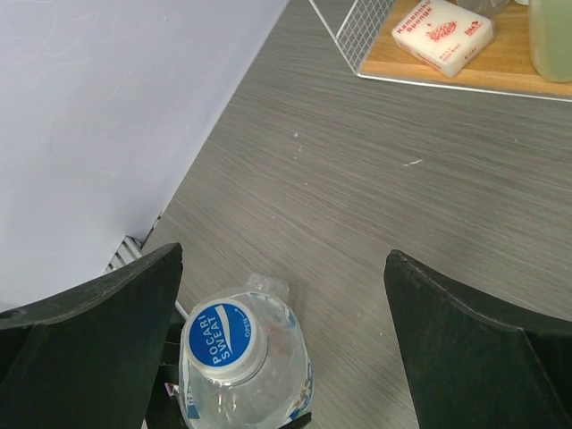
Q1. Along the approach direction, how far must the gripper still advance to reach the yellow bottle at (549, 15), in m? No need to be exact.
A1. 0.25

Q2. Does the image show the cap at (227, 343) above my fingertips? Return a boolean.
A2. false

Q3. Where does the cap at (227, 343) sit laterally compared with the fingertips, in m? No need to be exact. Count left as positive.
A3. +0.02

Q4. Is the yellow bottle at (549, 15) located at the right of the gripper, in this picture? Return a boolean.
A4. true

